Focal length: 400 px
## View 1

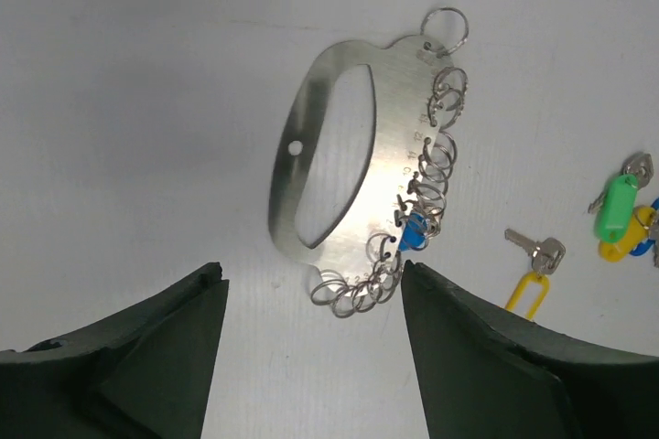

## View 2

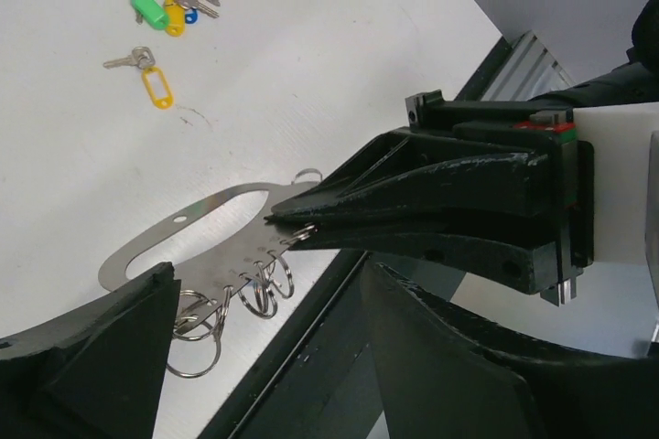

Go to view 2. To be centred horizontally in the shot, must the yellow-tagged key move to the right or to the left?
Right
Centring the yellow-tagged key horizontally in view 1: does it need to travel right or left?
Left
